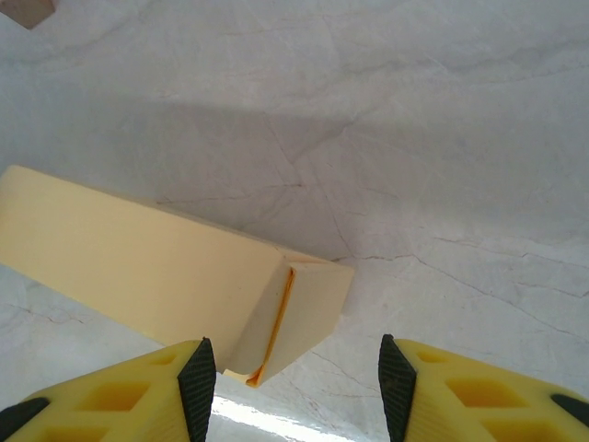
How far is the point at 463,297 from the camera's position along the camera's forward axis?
0.208m

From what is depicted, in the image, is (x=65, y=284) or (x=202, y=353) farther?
(x=65, y=284)

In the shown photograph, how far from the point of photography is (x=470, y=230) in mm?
210

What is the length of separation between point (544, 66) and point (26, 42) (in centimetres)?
39.4

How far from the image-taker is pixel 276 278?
0.121 meters

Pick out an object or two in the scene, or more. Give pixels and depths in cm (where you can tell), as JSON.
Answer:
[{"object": "tiny tan cube", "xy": [27, 10]}, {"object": "box", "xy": [138, 268], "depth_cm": 13.5}]

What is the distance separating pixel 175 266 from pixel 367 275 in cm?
12.9

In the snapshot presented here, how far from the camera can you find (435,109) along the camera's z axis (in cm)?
22.1

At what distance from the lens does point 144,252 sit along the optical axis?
13.6 centimetres

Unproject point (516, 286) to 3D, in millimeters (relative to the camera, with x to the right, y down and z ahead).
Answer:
(128, 36, 202)

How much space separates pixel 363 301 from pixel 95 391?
175 mm

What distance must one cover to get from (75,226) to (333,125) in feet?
0.524

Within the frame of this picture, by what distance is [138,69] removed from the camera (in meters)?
0.278

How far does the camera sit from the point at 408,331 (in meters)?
0.213

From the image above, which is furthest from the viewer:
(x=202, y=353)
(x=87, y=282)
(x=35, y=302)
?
(x=35, y=302)

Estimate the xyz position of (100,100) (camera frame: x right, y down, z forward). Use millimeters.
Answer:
(-150, -96, 284)

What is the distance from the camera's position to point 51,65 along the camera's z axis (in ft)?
0.983

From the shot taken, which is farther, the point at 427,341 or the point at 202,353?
the point at 427,341
